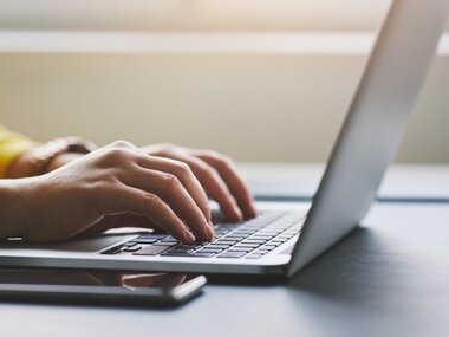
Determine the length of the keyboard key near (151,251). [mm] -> Around 21 mm
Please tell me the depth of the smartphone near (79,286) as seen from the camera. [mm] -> Around 717 mm
